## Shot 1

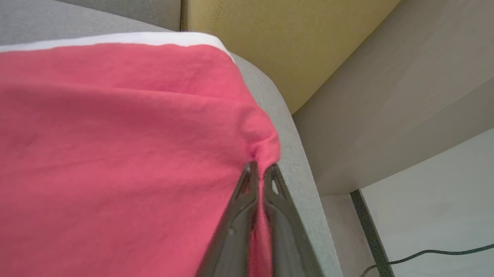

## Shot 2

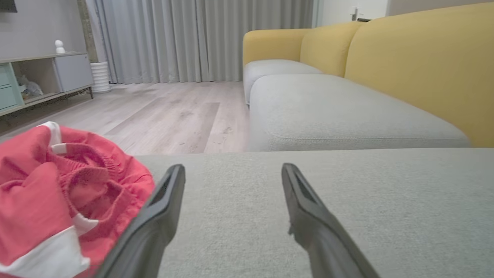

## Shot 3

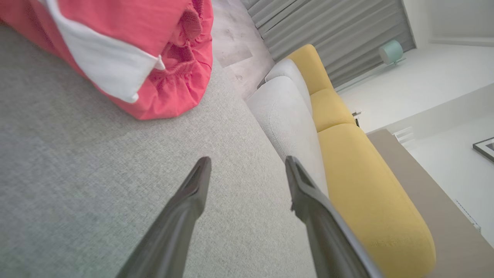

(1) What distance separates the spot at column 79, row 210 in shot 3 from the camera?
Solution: Approximately 10.9 cm.
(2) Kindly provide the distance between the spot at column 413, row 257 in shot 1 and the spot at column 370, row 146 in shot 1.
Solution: About 37.9 cm.
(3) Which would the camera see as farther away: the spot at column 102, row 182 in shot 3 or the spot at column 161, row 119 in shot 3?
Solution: Farther: the spot at column 161, row 119 in shot 3
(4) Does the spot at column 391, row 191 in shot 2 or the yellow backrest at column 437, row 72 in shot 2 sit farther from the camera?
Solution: The yellow backrest at column 437, row 72 in shot 2, I'd say.
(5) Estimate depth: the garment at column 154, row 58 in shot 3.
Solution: Depth: 11.6 cm.
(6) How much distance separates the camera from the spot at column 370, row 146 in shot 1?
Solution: I'd estimate 41.2 cm.
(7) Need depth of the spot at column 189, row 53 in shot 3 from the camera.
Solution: I'd estimate 20.7 cm.
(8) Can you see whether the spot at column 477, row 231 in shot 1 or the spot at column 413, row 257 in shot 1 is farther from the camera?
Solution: The spot at column 413, row 257 in shot 1 is further.
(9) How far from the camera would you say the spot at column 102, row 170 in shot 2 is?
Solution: The depth is 25.9 cm.
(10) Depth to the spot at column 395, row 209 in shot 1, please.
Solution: I'd say 58.2 cm.
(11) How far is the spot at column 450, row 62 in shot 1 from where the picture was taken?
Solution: Roughly 30.1 cm from the viewpoint.
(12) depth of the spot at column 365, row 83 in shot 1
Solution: Depth: 42.7 cm.
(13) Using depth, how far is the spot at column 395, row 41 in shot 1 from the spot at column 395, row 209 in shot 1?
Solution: About 46.6 cm, straight-line.
